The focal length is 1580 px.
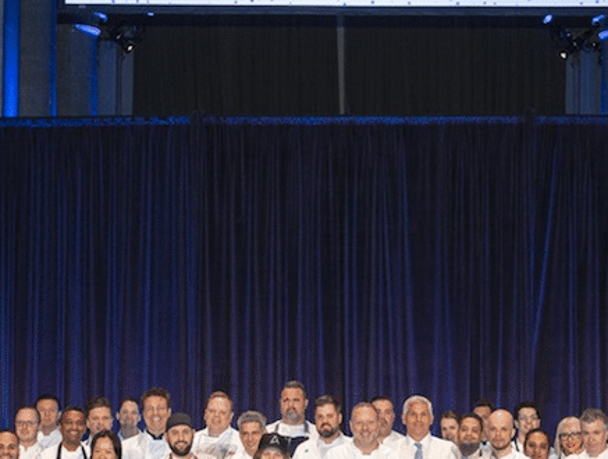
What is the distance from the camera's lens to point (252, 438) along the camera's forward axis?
28.3 feet

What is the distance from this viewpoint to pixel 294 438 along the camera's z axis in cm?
983

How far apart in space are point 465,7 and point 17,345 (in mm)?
4323

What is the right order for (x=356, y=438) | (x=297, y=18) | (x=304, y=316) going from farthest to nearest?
(x=297, y=18)
(x=304, y=316)
(x=356, y=438)

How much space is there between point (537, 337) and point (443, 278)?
808 millimetres

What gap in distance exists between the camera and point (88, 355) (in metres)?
11.6

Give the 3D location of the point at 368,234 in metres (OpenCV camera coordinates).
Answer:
(0.47, 0.04, 11.58)

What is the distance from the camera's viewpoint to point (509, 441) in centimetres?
871

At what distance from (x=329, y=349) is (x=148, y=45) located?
947cm

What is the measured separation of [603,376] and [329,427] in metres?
2.99

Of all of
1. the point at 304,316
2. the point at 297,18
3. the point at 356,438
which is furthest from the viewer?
the point at 297,18

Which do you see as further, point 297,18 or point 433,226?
point 297,18

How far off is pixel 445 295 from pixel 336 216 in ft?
3.26

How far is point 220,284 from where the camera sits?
37.9 ft

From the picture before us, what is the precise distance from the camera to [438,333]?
11.4 m

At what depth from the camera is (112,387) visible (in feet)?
37.8

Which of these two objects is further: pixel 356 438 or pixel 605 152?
pixel 605 152

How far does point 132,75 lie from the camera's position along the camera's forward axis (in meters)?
19.9

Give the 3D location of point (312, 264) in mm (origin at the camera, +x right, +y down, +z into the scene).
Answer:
(62, 260, 11590)

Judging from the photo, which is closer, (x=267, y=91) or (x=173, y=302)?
(x=173, y=302)

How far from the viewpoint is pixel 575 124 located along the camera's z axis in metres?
11.6

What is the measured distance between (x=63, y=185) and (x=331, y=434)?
355 cm

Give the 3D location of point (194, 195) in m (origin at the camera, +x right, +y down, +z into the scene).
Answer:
(-0.81, -0.25, 11.63)
